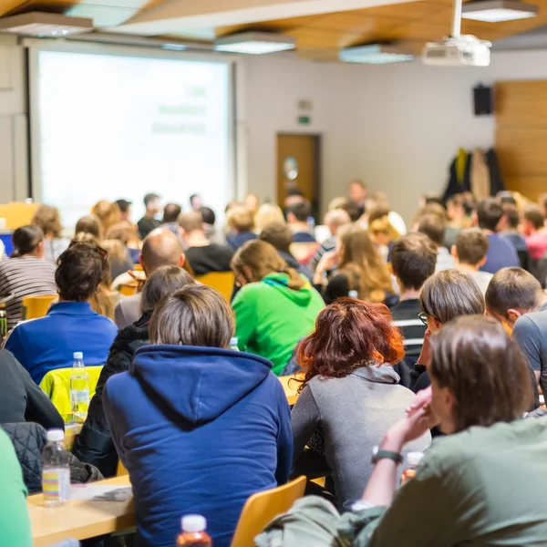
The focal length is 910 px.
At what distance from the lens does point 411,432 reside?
1.94m

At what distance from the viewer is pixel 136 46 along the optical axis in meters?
11.5

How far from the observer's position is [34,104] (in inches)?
414

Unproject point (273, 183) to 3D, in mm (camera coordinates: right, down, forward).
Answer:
(7, -1351, 13703)

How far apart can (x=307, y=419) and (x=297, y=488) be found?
478 millimetres

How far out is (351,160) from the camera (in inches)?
576

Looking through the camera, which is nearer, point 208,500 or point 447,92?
point 208,500

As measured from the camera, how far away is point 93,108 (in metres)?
11.2

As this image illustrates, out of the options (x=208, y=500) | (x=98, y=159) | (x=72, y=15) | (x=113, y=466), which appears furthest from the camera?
(x=98, y=159)

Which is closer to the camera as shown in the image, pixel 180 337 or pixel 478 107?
pixel 180 337

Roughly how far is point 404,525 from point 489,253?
555 centimetres

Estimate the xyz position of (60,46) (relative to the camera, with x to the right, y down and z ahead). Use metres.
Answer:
(-2.50, -2.67, 10.69)

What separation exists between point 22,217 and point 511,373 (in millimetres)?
8084

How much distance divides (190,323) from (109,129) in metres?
9.21

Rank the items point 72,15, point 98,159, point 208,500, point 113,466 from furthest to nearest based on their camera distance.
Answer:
point 98,159
point 72,15
point 113,466
point 208,500

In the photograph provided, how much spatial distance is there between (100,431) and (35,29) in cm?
667

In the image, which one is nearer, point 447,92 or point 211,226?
point 211,226

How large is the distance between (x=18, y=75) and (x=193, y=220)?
4326 millimetres

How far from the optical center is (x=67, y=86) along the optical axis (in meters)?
10.9

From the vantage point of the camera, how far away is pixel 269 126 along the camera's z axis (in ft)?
44.5

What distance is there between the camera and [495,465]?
1.69 meters

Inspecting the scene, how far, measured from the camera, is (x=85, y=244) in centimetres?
431

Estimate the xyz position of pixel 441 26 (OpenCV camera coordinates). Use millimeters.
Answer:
(1974, -2893, 10688)
